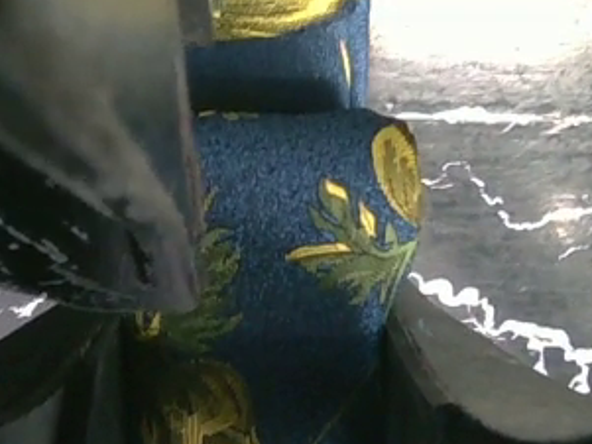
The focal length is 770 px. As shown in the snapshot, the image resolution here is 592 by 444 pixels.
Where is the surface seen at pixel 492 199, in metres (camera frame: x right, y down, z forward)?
(0.039, -0.005, 0.154)

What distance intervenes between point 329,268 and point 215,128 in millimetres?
25

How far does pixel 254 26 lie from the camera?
0.112 m

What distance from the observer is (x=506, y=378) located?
0.084m

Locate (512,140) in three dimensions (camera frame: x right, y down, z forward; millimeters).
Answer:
(41, -16, 146)

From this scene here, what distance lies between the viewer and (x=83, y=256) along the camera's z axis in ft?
0.214

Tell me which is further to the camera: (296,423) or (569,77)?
(569,77)

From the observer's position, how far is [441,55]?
13.5 centimetres

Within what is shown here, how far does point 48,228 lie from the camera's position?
0.061 m

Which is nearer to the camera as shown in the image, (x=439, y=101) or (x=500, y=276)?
(x=439, y=101)

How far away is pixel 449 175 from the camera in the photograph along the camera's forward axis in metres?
0.150

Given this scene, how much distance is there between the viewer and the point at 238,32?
11.2cm

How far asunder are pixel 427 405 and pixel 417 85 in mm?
77

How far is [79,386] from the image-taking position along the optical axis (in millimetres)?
79

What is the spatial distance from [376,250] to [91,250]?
0.146ft

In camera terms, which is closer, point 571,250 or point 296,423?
point 296,423

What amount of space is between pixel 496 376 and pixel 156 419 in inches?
1.64
